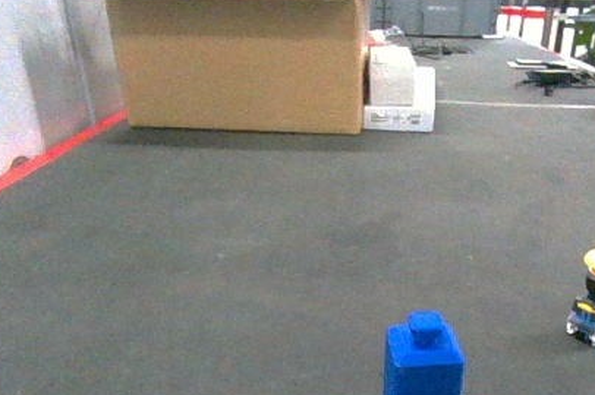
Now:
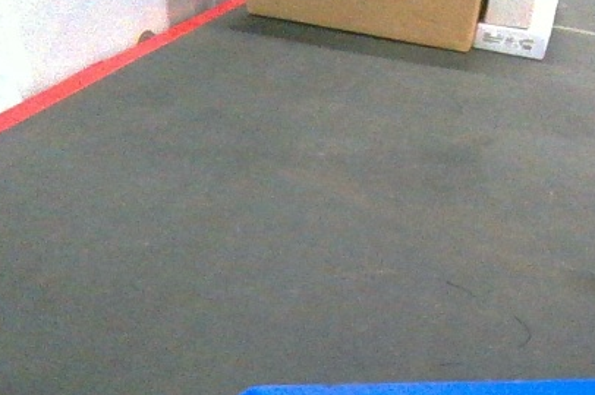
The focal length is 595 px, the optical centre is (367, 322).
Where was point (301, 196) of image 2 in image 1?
[203, 305]
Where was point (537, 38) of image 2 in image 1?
[423, 113]
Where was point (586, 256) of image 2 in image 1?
[523, 318]
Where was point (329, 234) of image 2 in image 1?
[239, 343]
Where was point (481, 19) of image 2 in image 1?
[366, 102]
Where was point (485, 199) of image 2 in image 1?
[404, 275]
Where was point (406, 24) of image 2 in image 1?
[292, 116]
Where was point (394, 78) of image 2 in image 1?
[289, 168]
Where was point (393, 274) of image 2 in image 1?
[319, 375]
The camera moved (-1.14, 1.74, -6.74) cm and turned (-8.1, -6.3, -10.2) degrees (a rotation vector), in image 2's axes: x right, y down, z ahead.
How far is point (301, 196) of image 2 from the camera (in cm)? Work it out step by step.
In image 1: (203, 305)
Lens distortion: small
With the camera's turn undone = (203, 305) rotated by (8.1, 6.3, 10.2) degrees = (282, 199)
Disparity in x = 282 − 301 = -19 px
Pixels from centre = 282 − 367 = -85 px
Depth = (focal length × move right − pixels from centre × move ahead) ÷ disparity = (595 × (-1.14) − (-85) × (-6.74)) ÷ (-19) = (-678.3 − 572.9) ÷ (-19) = -1251.2 ÷ (-19) = 65.9 cm
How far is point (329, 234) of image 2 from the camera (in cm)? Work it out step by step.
In image 1: (239, 343)
Lens distortion: small
With the camera's turn undone = (239, 343) rotated by (8.1, 6.3, 10.2) degrees = (311, 242)
Disparity in x = 311 − 329 = -18 px
Pixels from centre = 311 − 367 = -56 px
Depth = (focal length × move right − pixels from centre × move ahead) ÷ disparity = (595 × (-1.14) − (-56) × (-6.74)) ÷ (-18) = (-678.3 − 377.44) ÷ (-18) = -1055.74 ÷ (-18) = 58.7 cm
